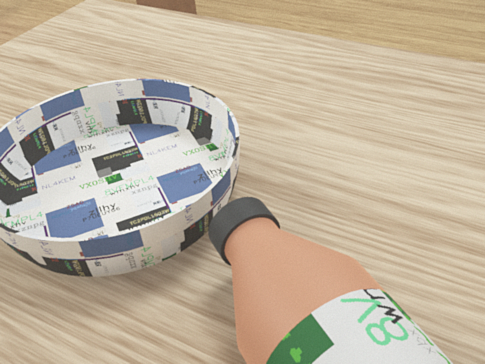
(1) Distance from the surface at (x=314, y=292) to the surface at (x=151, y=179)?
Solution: 162 mm
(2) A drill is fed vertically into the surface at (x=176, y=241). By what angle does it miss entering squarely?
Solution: 76 degrees
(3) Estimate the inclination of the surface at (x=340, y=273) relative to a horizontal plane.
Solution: 18 degrees
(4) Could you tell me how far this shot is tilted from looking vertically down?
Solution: 50 degrees
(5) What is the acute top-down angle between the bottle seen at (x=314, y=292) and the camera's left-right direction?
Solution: 63 degrees
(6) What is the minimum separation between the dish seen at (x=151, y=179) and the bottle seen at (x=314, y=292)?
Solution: 18 mm
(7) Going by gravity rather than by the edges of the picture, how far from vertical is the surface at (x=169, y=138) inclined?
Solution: 90 degrees
